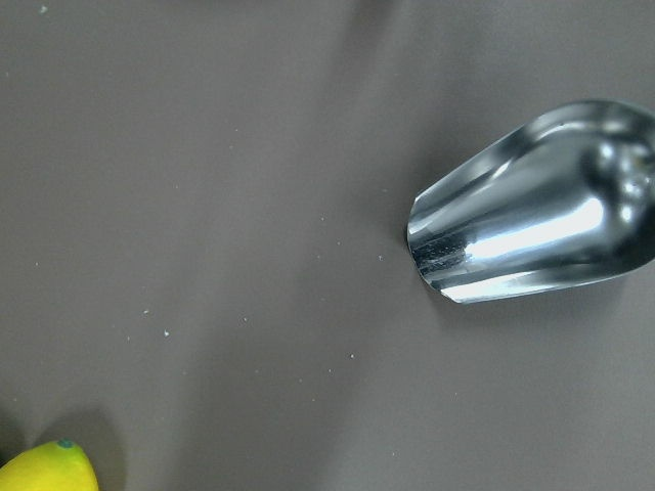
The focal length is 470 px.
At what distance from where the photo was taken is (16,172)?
32.3cm

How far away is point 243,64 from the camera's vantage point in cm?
31.9

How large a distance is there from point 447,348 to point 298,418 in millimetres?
101

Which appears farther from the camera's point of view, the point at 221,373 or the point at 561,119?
the point at 221,373

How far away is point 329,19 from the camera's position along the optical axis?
318 millimetres

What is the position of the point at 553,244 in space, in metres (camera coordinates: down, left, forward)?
(0.001, -0.128, 0.271)

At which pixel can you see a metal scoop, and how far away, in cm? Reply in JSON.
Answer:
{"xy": [532, 239], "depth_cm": 27.3}

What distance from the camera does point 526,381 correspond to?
0.921 ft

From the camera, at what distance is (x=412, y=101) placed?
306 millimetres

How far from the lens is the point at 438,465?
279mm

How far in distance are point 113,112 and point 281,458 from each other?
0.830ft

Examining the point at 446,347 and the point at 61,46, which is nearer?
the point at 446,347

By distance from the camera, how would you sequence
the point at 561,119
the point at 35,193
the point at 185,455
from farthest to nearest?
the point at 35,193
the point at 185,455
the point at 561,119

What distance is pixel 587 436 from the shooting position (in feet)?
0.90

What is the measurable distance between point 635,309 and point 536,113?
13.3cm

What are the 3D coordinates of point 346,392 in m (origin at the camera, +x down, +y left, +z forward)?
(0.091, -0.011, 0.289)

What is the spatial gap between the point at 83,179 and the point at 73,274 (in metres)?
0.06

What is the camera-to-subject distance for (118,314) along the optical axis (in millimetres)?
306
